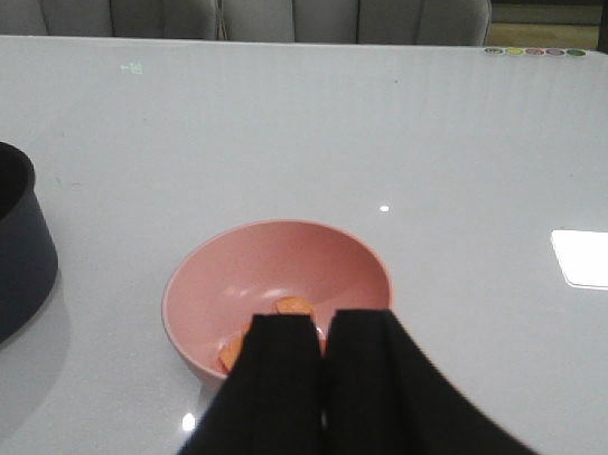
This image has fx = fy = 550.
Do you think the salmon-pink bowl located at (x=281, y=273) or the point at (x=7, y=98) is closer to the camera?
The salmon-pink bowl located at (x=281, y=273) is closer to the camera.

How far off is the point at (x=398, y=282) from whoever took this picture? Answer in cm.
Close to 41.7 cm.

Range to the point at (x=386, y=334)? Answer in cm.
I'd estimate 10.7 cm.

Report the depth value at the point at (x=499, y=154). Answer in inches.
The depth is 21.9 in.

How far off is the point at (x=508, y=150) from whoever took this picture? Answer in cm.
Looks like 56.0 cm.

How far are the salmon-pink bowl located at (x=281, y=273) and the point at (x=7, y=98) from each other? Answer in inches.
approx 19.5 in

